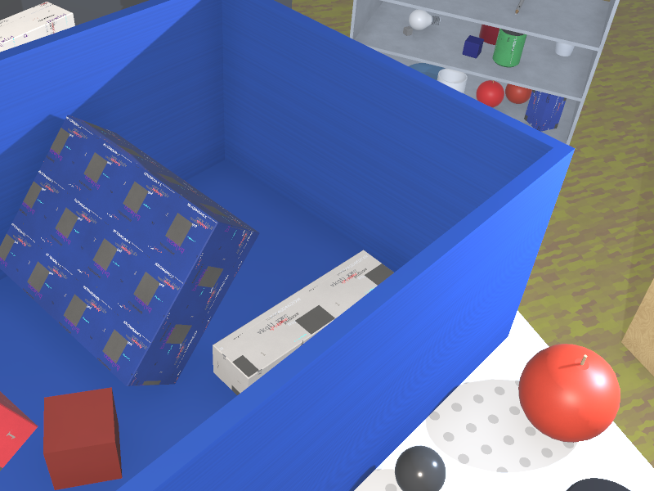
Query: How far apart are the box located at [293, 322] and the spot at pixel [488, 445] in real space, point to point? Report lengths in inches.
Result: 7.7
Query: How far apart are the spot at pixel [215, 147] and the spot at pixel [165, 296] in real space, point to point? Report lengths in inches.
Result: 12.5
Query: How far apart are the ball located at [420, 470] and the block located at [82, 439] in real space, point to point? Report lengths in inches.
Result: 9.9
